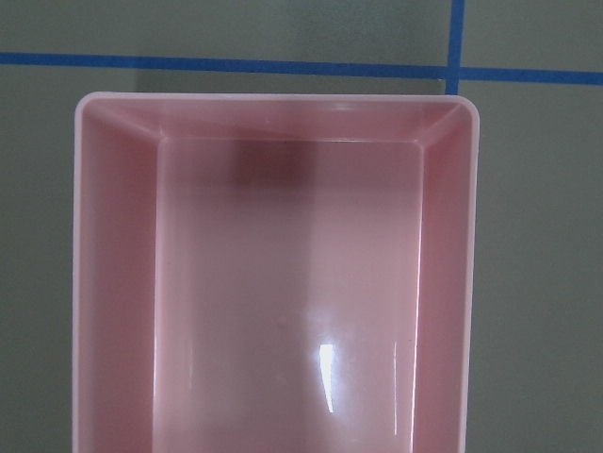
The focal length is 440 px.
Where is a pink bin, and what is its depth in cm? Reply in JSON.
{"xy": [273, 244], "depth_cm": 36.6}
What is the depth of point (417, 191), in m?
0.36
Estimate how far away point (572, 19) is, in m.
0.35
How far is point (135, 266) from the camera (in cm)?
34.3
